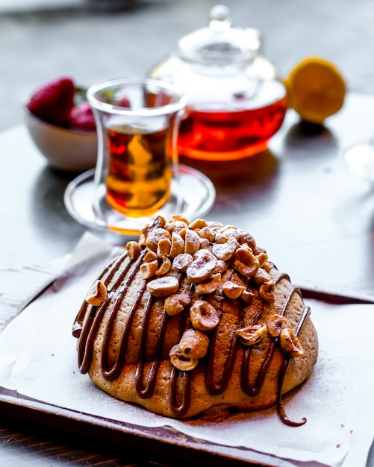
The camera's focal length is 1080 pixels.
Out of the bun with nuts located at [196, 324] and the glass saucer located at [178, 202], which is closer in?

The bun with nuts, I think.

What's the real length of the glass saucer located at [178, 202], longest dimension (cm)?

11.4 cm end to end.

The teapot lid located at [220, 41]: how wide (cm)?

6.7 cm or so.

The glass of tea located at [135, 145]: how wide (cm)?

My estimate is 6.0 cm.

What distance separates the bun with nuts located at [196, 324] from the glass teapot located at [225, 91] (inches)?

~12.4 in

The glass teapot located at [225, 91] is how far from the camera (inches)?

Around 34.8 in.

